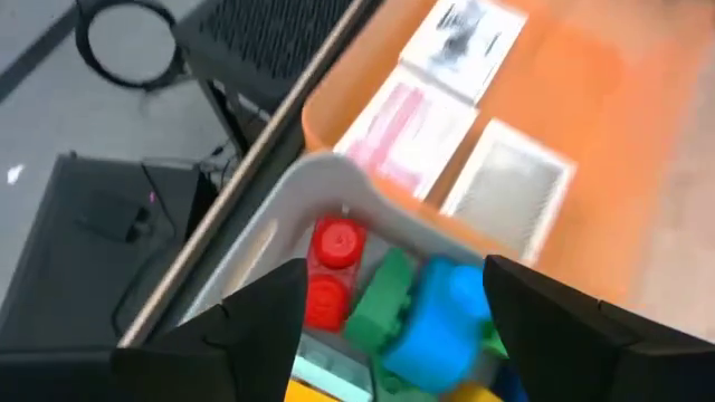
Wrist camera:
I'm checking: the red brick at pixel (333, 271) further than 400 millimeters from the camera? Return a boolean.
false
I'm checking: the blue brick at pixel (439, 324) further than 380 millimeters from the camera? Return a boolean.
false
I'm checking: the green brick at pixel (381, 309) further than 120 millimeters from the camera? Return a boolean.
true
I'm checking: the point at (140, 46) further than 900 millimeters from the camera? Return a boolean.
true
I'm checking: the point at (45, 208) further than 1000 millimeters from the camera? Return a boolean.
false
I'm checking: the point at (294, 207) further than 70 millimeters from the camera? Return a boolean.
true
